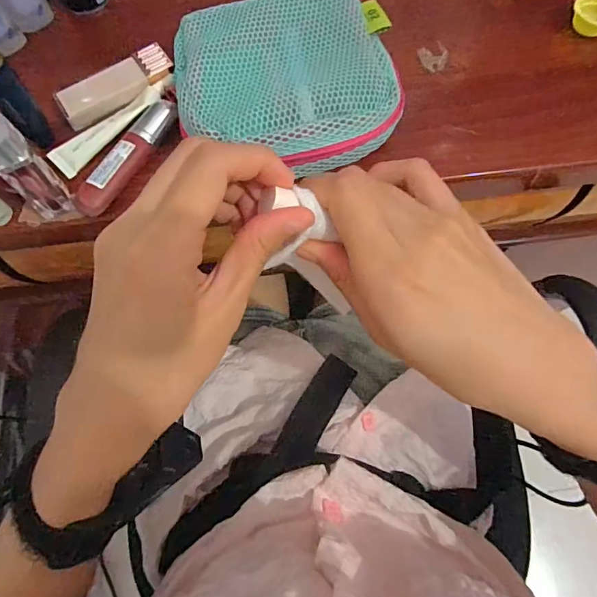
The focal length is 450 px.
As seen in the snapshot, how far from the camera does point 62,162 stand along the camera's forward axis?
31.4 cm

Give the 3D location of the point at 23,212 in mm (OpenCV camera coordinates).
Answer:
(-194, -61, 306)

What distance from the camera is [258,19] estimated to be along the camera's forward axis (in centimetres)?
31.0

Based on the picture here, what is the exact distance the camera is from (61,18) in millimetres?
366

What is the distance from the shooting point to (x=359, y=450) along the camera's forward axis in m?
0.411

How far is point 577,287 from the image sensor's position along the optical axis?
1.465 feet

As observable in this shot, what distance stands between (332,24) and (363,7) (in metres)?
0.028

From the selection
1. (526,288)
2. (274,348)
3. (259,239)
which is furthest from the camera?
(274,348)

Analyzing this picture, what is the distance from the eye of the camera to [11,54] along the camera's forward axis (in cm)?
34.8

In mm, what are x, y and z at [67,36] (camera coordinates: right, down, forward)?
(-206, -234, 375)

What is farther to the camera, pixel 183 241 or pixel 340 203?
pixel 340 203

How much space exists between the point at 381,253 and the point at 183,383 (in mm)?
93

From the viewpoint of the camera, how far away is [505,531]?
571mm

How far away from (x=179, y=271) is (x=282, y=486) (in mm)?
250

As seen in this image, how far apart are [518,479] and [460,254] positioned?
48.8 centimetres

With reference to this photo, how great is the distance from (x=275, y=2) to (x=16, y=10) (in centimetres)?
21.0

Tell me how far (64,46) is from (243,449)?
390 millimetres

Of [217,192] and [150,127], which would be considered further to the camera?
[150,127]

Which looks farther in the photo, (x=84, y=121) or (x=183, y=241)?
(x=84, y=121)

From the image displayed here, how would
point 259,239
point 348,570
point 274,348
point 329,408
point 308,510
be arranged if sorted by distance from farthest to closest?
point 274,348 > point 329,408 > point 308,510 > point 348,570 > point 259,239

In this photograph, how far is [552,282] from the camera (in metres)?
0.466

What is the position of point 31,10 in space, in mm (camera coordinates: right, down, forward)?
(-221, -237, 342)

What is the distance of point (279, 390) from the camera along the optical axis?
440mm
